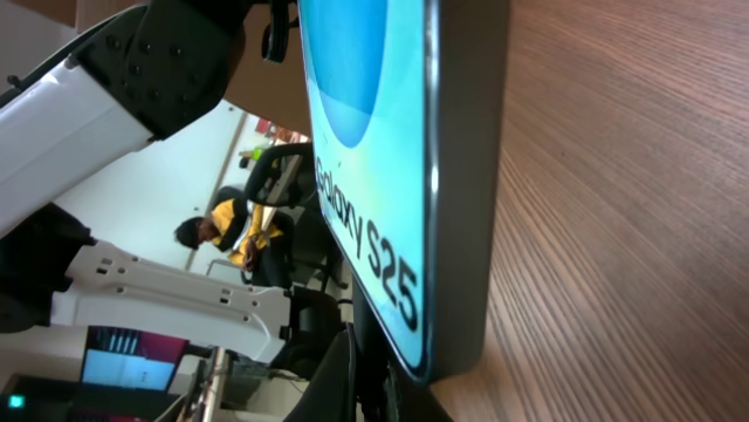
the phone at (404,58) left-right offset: Right by 0.4 centimeters.
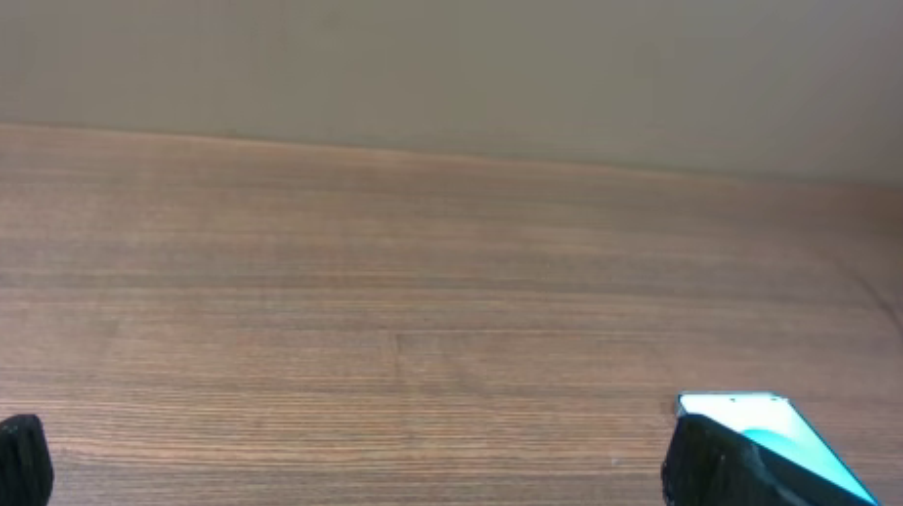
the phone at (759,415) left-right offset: Right by 22.0 centimeters.
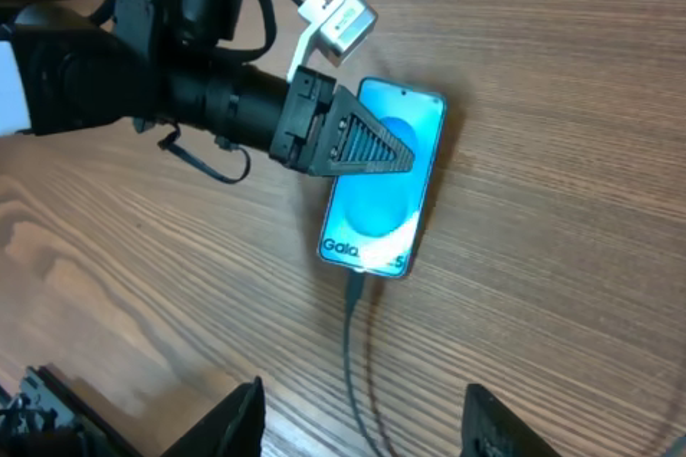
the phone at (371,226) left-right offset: Right by 0.5 centimeters.
